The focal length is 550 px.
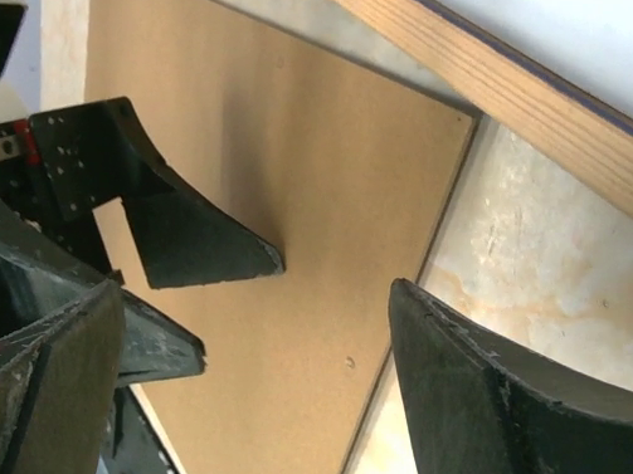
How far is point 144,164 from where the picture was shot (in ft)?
0.839

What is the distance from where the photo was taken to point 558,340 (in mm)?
166

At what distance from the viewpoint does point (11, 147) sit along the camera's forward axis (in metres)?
0.220

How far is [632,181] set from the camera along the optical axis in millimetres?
133

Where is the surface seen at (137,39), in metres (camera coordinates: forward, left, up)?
(0.380, 0.130, 0.144)

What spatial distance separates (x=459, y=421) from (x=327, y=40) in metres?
0.174

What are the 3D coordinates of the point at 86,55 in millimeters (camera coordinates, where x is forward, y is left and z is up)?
(488, 217, 171)

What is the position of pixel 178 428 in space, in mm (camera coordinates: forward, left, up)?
(389, 100, -138)

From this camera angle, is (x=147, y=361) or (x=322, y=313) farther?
(x=322, y=313)

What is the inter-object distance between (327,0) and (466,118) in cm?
9.0

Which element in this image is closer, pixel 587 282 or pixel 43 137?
pixel 587 282

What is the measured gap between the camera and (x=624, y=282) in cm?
15.0

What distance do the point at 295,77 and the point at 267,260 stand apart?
0.279 ft

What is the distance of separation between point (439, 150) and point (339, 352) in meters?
0.101

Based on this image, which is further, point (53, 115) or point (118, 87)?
point (118, 87)

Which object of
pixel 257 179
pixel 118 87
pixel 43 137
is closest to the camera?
pixel 43 137

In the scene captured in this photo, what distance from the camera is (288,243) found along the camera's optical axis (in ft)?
0.852

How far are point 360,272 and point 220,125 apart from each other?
0.130 metres

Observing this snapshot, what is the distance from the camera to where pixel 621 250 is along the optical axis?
150 millimetres

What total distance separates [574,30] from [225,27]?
18.7 cm

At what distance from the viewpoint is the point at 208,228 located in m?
0.259

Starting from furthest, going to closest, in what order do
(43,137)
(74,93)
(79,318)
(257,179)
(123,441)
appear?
1. (74,93)
2. (123,441)
3. (257,179)
4. (43,137)
5. (79,318)

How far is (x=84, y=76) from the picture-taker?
48.4 cm
